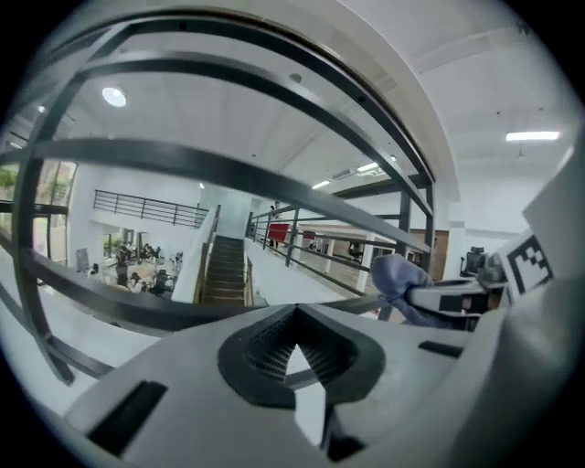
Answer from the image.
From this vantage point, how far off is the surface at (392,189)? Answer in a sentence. The surface at (392,189) has a depth from the camera of 75 centimeters.
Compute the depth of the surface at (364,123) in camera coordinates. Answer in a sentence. The camera sees the surface at (364,123) at a depth of 261 centimeters.
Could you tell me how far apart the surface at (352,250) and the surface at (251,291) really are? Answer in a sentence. The Euclidean distance from the surface at (352,250) to the surface at (251,291) measures 343 centimeters.
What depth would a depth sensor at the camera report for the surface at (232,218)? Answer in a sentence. Looking through the camera, the surface at (232,218) is about 724 centimeters away.
